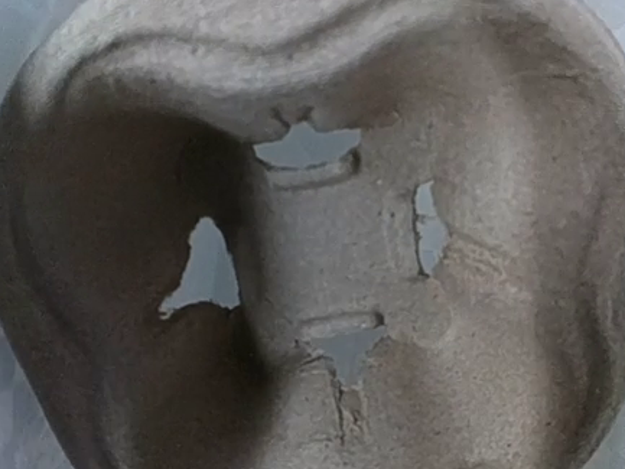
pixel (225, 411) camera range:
0.101 m.
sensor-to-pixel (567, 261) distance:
0.072 m.
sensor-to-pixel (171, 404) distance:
0.095 m.
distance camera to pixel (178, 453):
0.091 m.
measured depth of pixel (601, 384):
0.072 m.
